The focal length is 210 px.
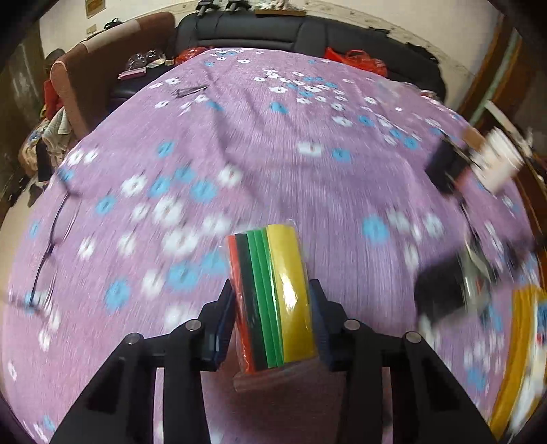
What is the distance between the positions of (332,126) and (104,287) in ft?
0.946

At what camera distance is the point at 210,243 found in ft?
0.478

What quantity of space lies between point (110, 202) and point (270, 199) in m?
0.149

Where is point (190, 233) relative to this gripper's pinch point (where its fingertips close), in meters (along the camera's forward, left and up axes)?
(0.017, 0.061, 0.033)

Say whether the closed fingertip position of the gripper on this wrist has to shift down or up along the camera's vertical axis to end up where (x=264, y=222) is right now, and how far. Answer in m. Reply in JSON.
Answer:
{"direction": "up", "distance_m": 0.041}

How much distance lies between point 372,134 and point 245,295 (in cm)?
25.2

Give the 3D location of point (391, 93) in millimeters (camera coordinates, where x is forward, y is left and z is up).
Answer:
(332, -261, 299)

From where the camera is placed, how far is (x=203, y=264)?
0.138 m

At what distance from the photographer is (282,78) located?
29.3cm

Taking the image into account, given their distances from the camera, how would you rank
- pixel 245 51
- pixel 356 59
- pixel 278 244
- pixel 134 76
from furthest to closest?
pixel 134 76 > pixel 356 59 > pixel 245 51 > pixel 278 244

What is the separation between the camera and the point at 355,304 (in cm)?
13.4

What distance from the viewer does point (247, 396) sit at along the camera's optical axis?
0.330ft

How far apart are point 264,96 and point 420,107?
14.53 inches

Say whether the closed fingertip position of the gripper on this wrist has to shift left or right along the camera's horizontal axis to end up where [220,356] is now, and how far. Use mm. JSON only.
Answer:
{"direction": "left", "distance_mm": 20}

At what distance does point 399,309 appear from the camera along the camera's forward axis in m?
0.132

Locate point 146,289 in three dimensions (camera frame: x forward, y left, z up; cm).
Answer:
(12.5, 8.9, -4.1)

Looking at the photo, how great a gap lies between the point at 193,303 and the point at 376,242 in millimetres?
146

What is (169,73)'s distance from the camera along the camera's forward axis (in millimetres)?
288

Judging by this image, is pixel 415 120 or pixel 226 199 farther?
pixel 415 120

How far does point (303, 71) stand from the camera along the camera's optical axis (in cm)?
32.3

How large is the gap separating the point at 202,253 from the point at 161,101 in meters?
0.250

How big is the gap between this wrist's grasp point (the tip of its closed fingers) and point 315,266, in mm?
35

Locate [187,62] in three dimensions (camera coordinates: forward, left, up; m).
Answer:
(0.323, 0.188, 0.368)

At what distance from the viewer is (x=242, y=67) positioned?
0.314m

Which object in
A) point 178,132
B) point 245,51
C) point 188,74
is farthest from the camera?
point 245,51

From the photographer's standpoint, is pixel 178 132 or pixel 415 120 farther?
pixel 415 120
